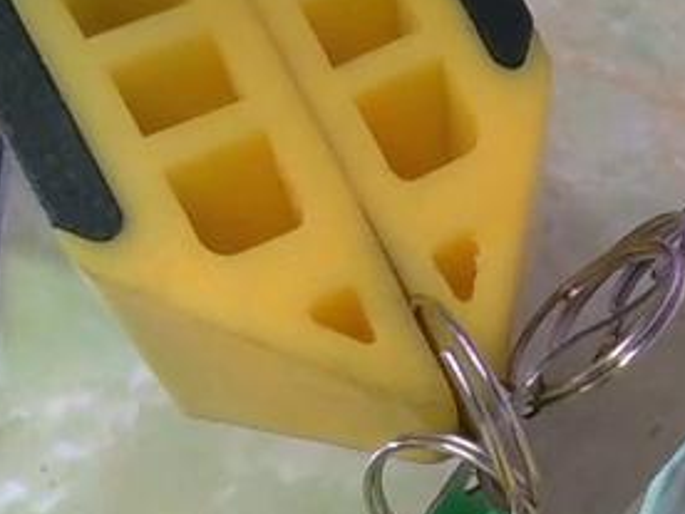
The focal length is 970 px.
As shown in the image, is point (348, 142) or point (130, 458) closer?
point (348, 142)

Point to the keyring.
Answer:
(681, 420)

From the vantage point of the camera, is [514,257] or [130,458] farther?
[130,458]

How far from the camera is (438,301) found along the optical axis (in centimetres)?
9.2

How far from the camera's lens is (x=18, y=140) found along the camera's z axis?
0.094 metres

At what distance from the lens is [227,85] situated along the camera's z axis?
99 mm

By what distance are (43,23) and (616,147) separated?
13.26 inches

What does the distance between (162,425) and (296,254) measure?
236 mm

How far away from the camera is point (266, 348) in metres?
0.091

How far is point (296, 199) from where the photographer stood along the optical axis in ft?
0.312

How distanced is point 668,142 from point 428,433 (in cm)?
34.1

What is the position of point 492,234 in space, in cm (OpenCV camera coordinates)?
(1.5, -0.2, 9.4)

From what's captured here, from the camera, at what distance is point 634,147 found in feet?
1.311

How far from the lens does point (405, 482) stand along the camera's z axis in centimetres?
29.6

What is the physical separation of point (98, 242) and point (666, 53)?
1.330ft

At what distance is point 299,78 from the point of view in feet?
0.314

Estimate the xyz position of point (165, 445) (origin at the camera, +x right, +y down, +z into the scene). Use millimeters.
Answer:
(-54, 58, 311)
